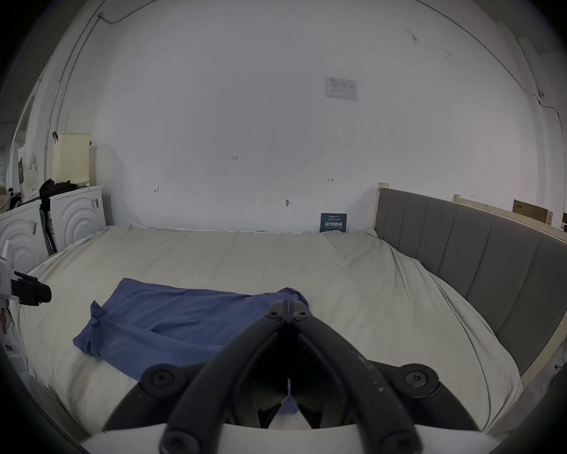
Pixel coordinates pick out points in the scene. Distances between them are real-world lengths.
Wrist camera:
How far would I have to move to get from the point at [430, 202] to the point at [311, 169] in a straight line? 0.725 meters.
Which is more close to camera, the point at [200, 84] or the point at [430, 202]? The point at [430, 202].
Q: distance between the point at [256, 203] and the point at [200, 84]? 0.955 meters.
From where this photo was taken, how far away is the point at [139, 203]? 1.190 meters.
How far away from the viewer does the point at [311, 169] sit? 1.105 meters.
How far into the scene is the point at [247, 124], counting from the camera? 1.033 meters.
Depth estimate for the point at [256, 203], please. 1.170 meters.
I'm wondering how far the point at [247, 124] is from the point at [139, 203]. 1.048 meters.
